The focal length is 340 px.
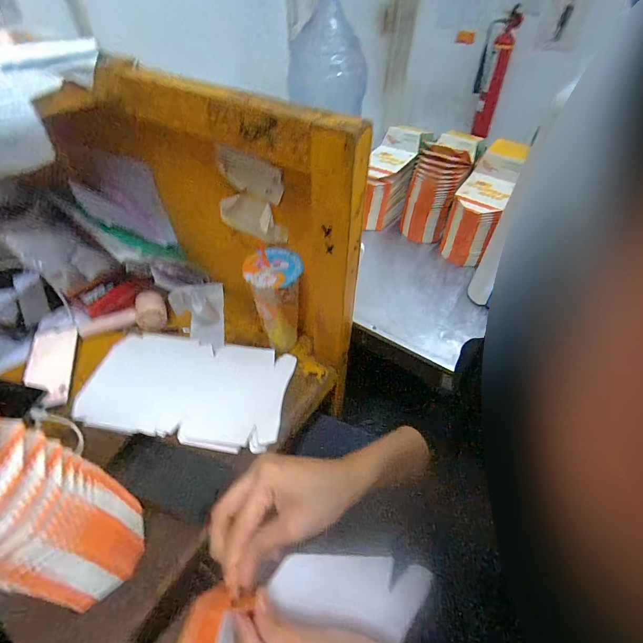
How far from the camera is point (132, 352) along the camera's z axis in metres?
0.62

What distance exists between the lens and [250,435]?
508mm

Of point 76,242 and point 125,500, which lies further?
point 76,242

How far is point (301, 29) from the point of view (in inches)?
38.72

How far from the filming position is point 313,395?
56.2 cm

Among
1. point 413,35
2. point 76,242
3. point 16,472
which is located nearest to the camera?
point 16,472

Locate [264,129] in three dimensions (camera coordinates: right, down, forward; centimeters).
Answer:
(-6.4, -21.5, 38.3)

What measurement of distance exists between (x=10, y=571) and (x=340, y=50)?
1234mm

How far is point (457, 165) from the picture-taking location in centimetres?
76.8

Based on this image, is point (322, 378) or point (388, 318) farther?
point (388, 318)

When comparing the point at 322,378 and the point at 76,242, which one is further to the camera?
the point at 76,242

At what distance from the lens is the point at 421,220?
86.0 cm

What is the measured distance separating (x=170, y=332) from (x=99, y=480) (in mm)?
321

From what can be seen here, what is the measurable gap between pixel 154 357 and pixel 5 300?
27.9 cm

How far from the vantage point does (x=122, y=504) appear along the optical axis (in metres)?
0.39

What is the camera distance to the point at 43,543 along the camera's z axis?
299 millimetres

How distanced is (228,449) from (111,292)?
14.99 inches

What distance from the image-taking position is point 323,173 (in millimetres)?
383

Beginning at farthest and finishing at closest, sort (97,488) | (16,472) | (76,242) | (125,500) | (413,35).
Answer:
(413,35)
(76,242)
(125,500)
(97,488)
(16,472)

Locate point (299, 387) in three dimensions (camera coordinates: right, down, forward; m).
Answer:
(-0.036, 0.109, 0.567)

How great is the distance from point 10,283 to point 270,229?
0.50 meters

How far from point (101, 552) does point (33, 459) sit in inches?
5.21

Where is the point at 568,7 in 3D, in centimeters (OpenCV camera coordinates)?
(138.1, -175.8, 192.2)
